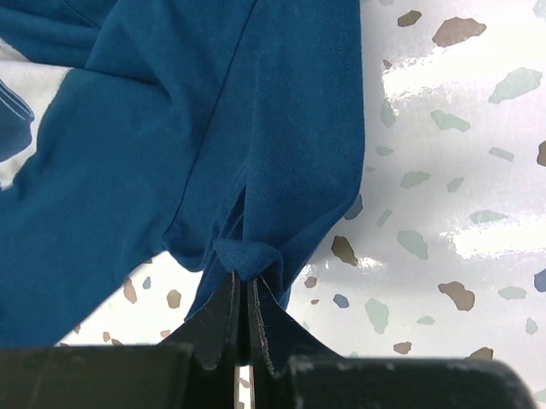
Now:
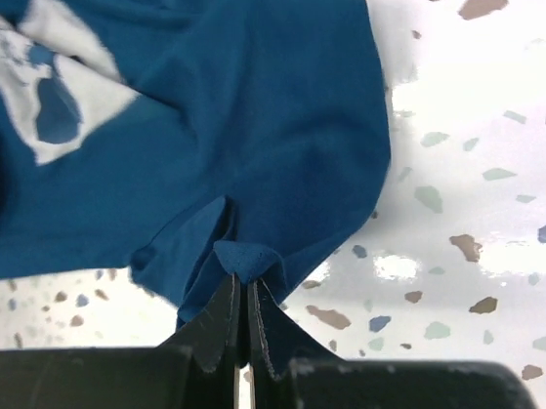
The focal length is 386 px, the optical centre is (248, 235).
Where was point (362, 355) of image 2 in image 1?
on the gripper
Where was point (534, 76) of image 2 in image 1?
[520, 109]
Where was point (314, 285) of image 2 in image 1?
hidden
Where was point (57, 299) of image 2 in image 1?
hidden
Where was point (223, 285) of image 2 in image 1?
on the gripper
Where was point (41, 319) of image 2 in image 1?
hidden
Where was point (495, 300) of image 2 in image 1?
[491, 350]
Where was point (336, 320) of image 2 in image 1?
hidden
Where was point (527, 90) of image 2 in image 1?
[514, 124]
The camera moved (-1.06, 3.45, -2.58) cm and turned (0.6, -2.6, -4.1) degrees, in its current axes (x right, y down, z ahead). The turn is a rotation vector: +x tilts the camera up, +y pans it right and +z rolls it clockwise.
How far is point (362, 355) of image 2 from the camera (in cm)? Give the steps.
In image 1: it moves with the camera, so can't triangulate
Depth ≈ 3.3 cm
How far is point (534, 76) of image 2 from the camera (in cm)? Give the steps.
In image 1: (520, 109)
Lens distortion: small
With the camera's turn undone = (520, 109) rotated by (-0.6, 2.6, 4.1) degrees = (555, 130)
Disparity in y = 130 − 76 = 54 px
Pixels from centre = 130 − 235 = -105 px
Depth = (focal length × move down − pixels from centre × move ahead) ÷ disparity = (386 × 3.45 − (-105) × (-2.58)) ÷ 54 = (1331.7 − 270.9) ÷ 54 = 1060.8 ÷ 54 = 19.6 cm
